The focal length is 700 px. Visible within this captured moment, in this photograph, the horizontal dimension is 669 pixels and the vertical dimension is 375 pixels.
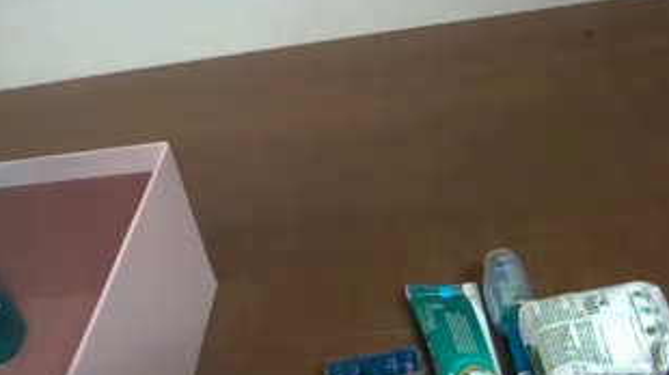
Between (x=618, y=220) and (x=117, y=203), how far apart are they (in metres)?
0.254

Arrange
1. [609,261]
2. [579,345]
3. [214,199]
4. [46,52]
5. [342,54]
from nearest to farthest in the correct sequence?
1. [579,345]
2. [609,261]
3. [214,199]
4. [342,54]
5. [46,52]

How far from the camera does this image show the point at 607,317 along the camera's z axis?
0.279 meters

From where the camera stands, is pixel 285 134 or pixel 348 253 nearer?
pixel 348 253

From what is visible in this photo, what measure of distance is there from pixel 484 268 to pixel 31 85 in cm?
51.0

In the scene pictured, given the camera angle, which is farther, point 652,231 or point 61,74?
point 61,74

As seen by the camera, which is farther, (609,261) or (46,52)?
(46,52)

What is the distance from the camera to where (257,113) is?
535 mm

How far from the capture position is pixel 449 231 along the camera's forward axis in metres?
0.386

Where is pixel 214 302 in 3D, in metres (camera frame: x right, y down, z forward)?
(-0.064, 0.061, 0.366)

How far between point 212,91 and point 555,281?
0.339 meters

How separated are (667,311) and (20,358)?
30.1 centimetres

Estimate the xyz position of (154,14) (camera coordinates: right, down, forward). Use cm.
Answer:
(-16.3, -15.7, 61.4)

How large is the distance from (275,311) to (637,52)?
1.089ft

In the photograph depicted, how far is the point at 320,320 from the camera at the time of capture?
0.346 meters

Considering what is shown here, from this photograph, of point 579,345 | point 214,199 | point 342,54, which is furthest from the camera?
point 342,54

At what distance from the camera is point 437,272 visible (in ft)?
1.181

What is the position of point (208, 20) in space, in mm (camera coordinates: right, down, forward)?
(-114, -150, 617)

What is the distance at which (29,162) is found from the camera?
1.091 ft

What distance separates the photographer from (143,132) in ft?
1.768

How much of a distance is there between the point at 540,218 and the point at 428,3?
28.0 cm

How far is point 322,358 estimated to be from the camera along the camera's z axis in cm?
32.4

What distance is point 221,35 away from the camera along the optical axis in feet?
2.050
